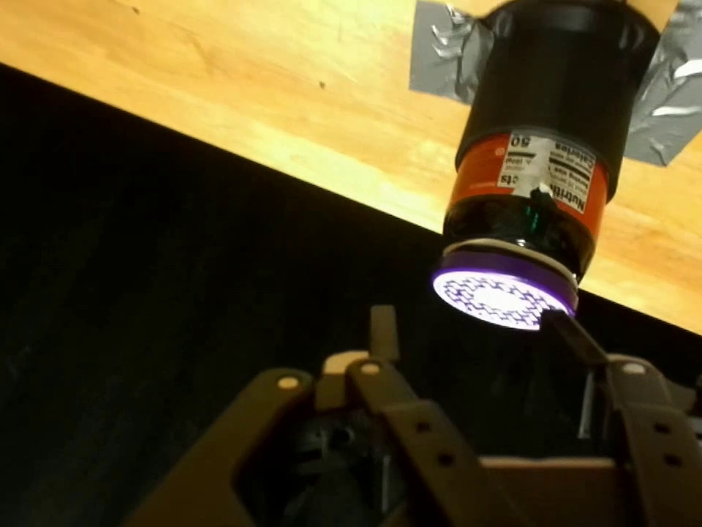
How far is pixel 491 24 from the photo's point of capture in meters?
0.28

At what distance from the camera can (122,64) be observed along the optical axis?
45.3cm

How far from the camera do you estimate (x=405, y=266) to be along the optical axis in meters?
0.91

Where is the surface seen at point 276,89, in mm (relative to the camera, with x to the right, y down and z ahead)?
(-56, -130, 403)

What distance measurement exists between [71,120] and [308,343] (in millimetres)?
609

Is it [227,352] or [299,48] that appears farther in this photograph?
[227,352]

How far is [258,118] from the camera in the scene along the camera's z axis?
0.46m

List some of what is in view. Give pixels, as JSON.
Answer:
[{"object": "tan rubber band", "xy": [523, 250]}]

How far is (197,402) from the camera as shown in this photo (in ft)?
2.73

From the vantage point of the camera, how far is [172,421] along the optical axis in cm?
82.5

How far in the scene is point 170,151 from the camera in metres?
0.97

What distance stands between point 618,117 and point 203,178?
31.51 inches

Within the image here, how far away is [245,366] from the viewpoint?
84.7 centimetres

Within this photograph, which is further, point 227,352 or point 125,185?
point 125,185

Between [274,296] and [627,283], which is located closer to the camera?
[627,283]

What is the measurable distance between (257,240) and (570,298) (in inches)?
29.07

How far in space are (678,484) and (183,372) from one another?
0.84m

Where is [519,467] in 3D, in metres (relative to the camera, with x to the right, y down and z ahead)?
(0.030, 0.036, 0.094)
